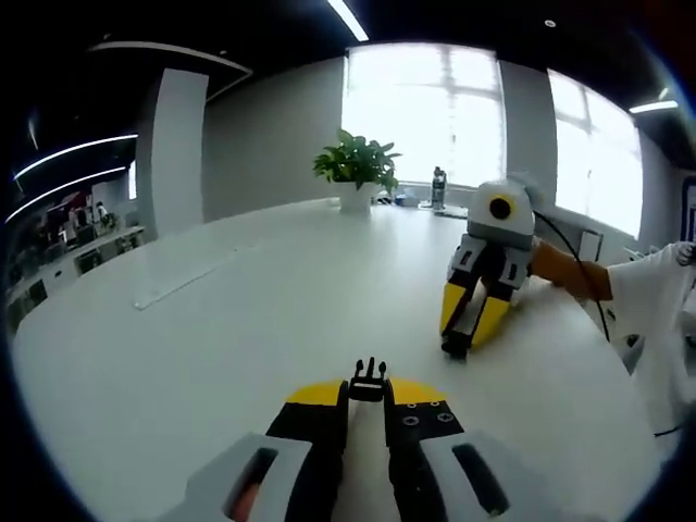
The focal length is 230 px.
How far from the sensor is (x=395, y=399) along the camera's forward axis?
8.5 centimetres

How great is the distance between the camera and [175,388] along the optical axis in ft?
0.382

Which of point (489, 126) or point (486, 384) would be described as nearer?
point (486, 384)

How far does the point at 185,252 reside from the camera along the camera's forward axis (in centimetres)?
43.3

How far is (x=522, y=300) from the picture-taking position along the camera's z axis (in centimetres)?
24.1

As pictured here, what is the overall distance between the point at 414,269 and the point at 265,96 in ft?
10.768

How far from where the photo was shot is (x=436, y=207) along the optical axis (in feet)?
3.881

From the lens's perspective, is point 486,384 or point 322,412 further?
point 486,384

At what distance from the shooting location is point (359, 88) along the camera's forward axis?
198.3 cm

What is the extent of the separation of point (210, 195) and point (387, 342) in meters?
3.934

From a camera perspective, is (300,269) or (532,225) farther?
(300,269)

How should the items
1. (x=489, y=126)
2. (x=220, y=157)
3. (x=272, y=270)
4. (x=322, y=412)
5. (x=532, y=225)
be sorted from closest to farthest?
1. (x=322, y=412)
2. (x=532, y=225)
3. (x=272, y=270)
4. (x=489, y=126)
5. (x=220, y=157)

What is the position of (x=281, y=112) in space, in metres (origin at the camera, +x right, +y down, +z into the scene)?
(-0.957, -2.022, 2.250)

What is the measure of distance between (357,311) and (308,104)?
284.4cm

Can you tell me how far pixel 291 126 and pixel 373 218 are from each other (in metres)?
2.340

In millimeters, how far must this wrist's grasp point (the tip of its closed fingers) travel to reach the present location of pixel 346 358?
48

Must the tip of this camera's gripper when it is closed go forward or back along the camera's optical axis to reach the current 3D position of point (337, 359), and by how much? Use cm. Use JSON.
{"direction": "forward", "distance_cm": 4.5}

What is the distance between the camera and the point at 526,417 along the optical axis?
97 mm

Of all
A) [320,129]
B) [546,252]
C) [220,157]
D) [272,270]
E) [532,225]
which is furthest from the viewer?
[220,157]

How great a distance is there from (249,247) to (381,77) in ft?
8.560

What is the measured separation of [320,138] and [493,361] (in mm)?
2707

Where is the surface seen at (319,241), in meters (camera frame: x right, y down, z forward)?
(-0.081, -0.068, 0.481)

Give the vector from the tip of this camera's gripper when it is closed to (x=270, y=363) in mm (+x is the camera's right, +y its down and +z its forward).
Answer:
(-65, 18, 35)

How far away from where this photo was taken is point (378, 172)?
2.943 feet

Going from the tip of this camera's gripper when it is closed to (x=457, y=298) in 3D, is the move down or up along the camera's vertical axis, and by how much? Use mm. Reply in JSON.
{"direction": "up", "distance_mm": 29}

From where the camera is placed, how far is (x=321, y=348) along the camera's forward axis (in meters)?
0.181

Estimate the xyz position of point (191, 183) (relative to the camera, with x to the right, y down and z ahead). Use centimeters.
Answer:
(-215.3, -118.4, 225.5)
